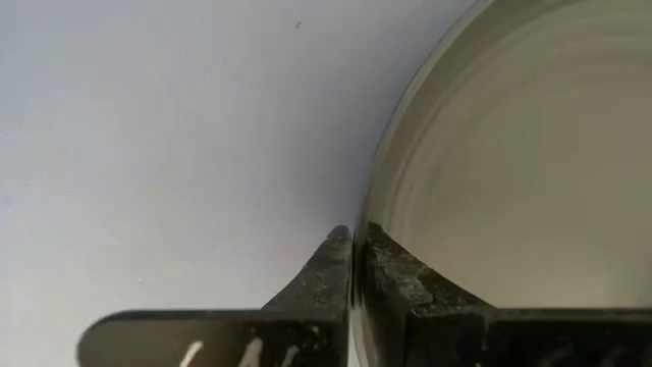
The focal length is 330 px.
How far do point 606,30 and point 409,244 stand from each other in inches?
3.97

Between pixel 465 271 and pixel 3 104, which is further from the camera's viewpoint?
pixel 465 271

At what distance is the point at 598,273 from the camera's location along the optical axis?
139 mm

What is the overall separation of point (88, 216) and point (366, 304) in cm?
9.1

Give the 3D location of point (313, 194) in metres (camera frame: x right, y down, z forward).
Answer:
(-0.005, 0.003, 0.108)

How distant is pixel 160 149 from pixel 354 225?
0.217ft

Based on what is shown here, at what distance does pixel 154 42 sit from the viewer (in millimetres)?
92

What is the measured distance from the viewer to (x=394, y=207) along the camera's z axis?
0.119 m

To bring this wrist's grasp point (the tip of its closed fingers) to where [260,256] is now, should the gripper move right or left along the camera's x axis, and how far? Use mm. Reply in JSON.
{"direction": "left", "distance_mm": 33}

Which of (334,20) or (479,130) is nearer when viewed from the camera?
(334,20)

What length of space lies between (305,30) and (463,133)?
0.065 m

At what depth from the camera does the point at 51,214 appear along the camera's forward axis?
0.338 feet

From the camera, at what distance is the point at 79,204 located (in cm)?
10.3

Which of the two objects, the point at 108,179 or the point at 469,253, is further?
the point at 469,253

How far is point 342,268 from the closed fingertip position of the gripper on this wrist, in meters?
0.035

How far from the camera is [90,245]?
0.348 feet

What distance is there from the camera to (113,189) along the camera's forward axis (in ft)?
0.334

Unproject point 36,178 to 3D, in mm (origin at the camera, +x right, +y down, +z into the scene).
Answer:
(-90, -2, 100)

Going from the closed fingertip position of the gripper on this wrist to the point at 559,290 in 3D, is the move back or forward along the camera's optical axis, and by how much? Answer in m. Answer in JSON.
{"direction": "forward", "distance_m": 0.029}

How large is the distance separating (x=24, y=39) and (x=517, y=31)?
14.8 centimetres

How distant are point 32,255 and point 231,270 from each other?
0.064m

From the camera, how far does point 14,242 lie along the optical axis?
10.5cm

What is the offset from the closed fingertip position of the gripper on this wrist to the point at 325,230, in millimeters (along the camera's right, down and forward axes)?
(-11, -4, 4)

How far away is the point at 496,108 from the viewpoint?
0.382 feet

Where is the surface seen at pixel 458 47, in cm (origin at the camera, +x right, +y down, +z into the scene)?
(4.2, -4.5, 10.6)
